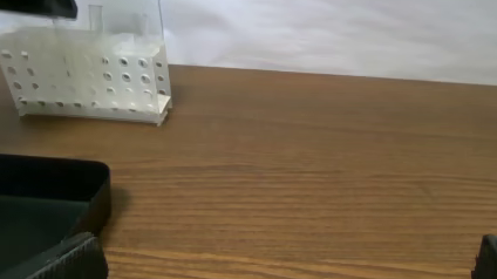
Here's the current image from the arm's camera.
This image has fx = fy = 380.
1. Compute the distance along the gripper's forward axis from the finger tips to the tray at (x=11, y=179). Measure in centimeters.
Still 17.4 centimetres.
2. What's the along-axis gap between the gripper tips and the rack at (x=86, y=74), in centimeters?
32.2 centimetres.
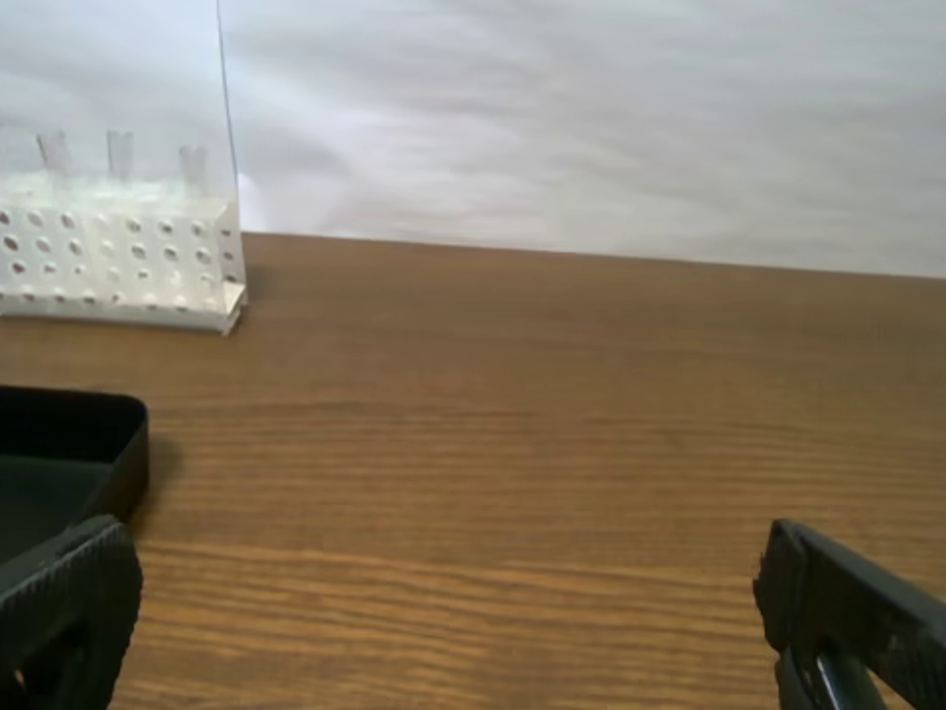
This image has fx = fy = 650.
3. Compute the distance along the gripper's forward axis from the finger tips to the rack at (x=105, y=257). Measure in centimeters.
Still 32.1 centimetres.
